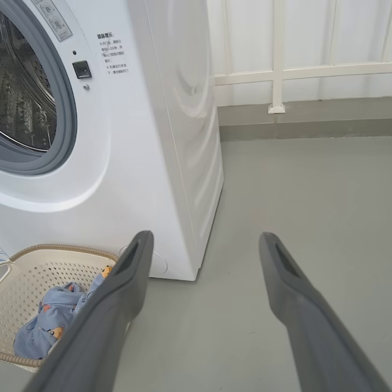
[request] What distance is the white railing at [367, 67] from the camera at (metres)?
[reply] 0.975 m.
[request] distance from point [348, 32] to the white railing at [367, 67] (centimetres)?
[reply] 14.5 cm.
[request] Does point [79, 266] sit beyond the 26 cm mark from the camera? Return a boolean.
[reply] True
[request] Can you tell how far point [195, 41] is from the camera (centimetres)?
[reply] 53.0 cm.
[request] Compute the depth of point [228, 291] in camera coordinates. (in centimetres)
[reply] 58.1 cm.
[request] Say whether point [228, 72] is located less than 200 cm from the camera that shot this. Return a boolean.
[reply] True
